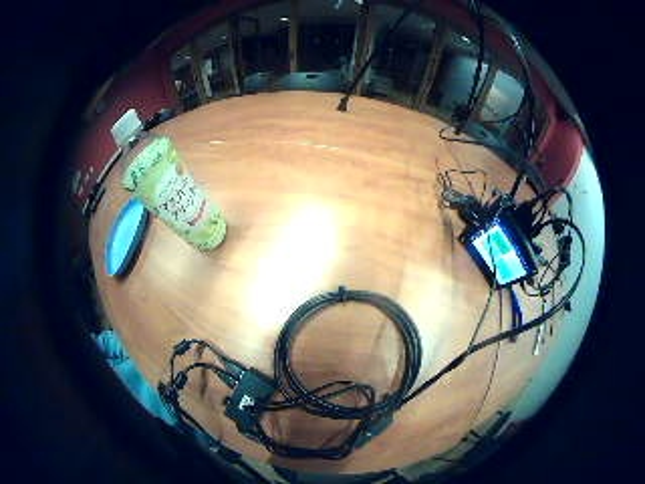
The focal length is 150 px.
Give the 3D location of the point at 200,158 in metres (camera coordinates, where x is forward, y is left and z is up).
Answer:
(0.322, 0.361, 0.214)

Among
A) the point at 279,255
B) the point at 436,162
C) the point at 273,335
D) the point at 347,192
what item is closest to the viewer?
the point at 273,335

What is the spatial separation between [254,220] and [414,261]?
25.1 centimetres

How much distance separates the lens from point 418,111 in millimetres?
576

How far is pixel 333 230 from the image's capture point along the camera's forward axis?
0.729 feet

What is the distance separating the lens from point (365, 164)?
0.987ft

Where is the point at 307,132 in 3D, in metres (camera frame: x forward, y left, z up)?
(0.368, 0.054, 0.278)

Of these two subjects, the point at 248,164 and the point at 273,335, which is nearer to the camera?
the point at 273,335

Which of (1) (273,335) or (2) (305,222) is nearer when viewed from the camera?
(1) (273,335)

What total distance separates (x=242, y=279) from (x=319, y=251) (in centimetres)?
11.1

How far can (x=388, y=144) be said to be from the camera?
0.351m

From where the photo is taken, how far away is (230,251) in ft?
0.658

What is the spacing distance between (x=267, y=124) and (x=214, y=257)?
44.2 cm

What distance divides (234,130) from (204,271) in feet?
1.547

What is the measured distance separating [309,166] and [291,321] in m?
0.272

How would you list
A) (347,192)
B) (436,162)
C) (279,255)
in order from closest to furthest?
1. (279,255)
2. (347,192)
3. (436,162)

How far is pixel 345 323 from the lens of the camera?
0.536 ft

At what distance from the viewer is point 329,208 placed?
242mm

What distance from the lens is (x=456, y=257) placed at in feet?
0.672

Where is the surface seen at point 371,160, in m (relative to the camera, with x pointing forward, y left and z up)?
(0.309, -0.099, 0.161)

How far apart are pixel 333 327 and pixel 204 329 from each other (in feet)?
0.563

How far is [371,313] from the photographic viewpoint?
0.556 ft

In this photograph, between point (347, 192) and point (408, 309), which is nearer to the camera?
point (408, 309)
